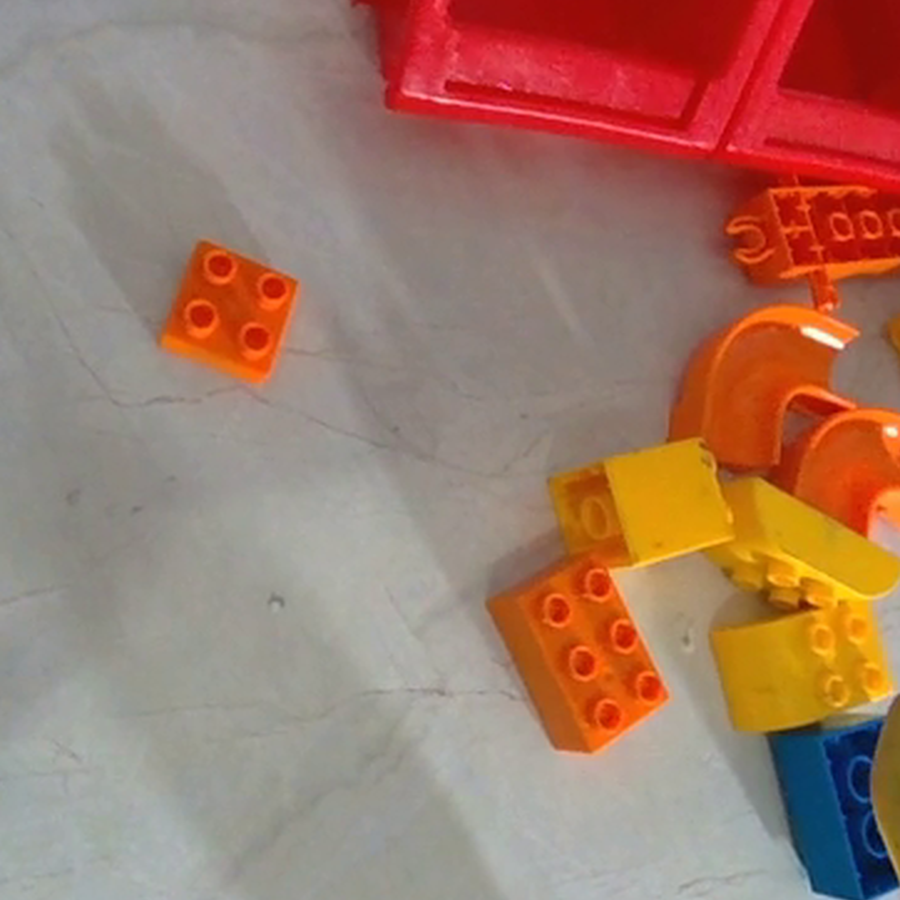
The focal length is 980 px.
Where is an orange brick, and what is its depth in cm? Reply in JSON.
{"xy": [575, 645], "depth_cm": 27.2}
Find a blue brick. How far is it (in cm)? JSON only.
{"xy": [824, 764], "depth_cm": 29.2}
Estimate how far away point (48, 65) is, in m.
0.28
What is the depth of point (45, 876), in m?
0.23
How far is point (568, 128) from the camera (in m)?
0.31
